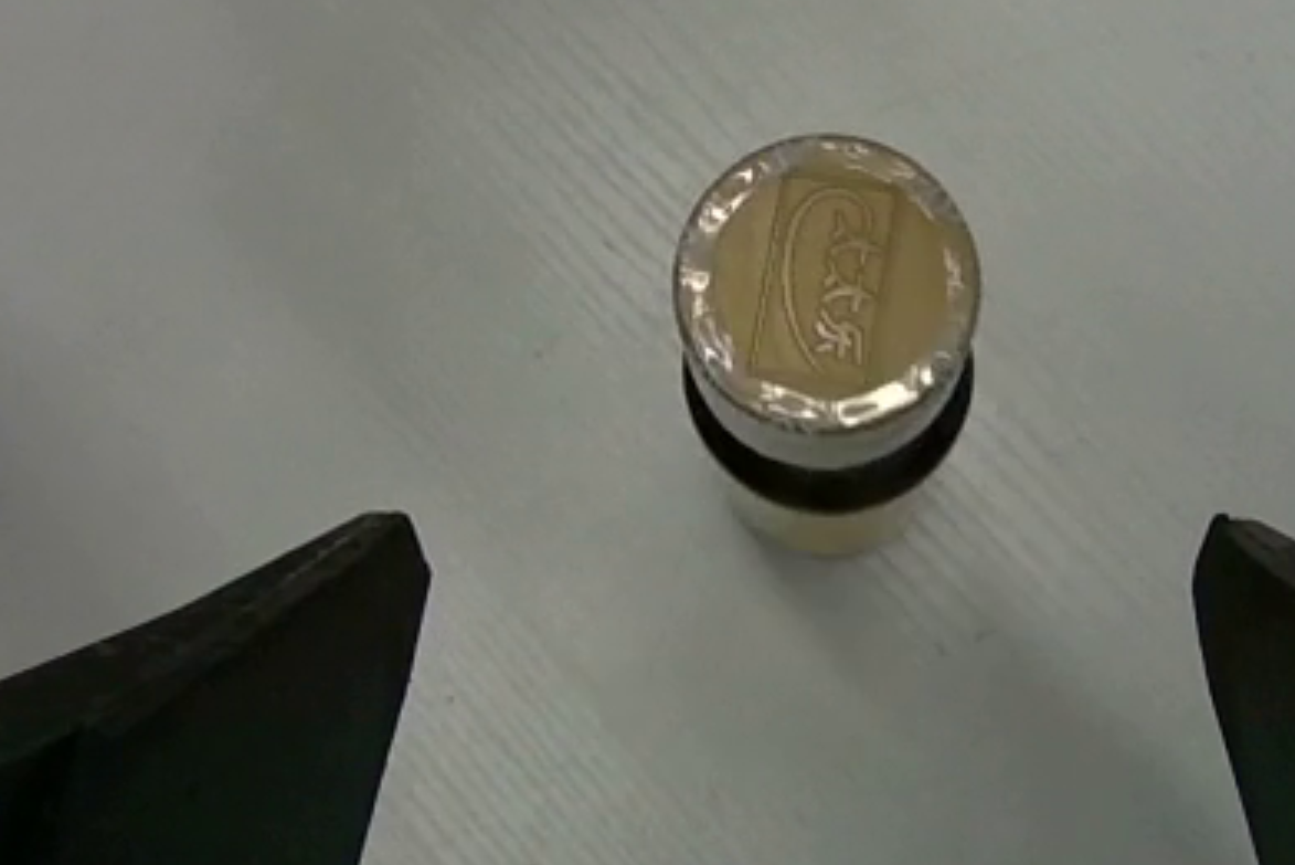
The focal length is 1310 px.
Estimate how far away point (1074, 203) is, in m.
0.27
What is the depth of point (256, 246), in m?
0.27
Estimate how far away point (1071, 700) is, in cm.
25.5
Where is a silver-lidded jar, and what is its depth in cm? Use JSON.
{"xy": [829, 266], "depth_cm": 11.7}
